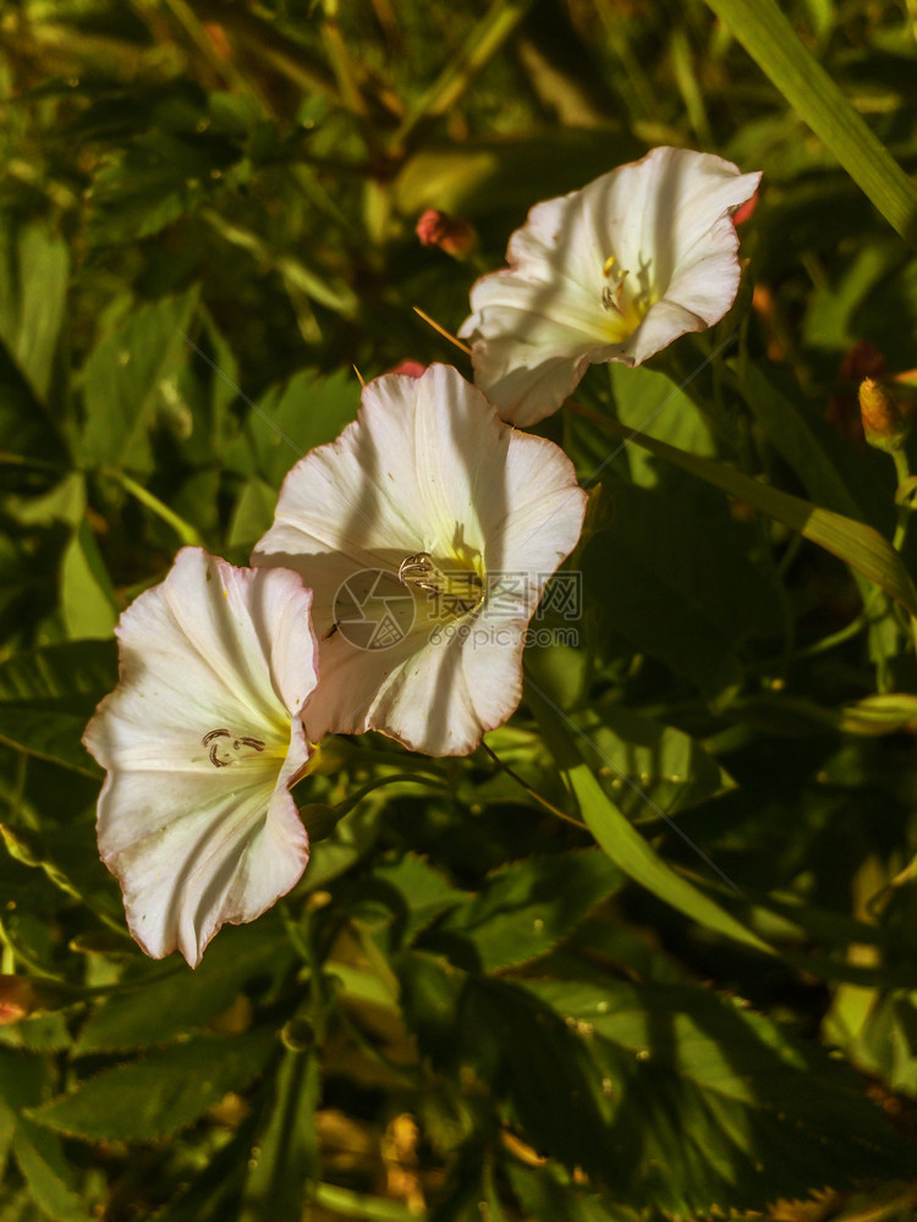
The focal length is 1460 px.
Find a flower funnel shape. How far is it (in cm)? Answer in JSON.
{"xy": [204, 749], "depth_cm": 10.8}
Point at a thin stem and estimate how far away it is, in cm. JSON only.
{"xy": [158, 508], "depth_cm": 13.5}
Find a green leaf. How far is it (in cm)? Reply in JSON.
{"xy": [626, 834], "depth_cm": 10.1}
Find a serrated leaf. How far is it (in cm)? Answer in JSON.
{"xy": [159, 1089], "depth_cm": 11.9}
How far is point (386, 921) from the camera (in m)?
0.121
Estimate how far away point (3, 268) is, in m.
0.152
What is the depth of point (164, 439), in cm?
14.5
